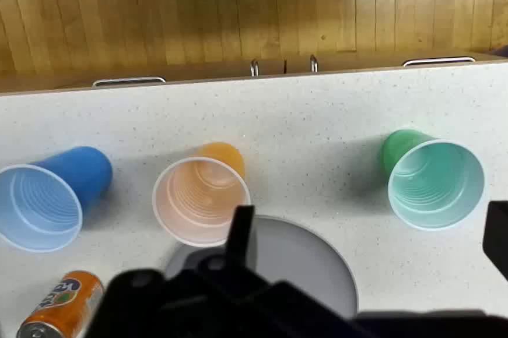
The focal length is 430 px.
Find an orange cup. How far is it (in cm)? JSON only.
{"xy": [200, 190], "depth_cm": 49.5}
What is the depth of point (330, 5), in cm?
125.4
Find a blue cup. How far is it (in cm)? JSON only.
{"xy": [44, 192], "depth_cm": 47.0}
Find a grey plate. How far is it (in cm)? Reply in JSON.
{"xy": [298, 259], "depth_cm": 55.0}
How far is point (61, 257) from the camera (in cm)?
55.2
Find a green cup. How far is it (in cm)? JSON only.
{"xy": [433, 169], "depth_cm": 49.2}
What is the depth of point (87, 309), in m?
0.523
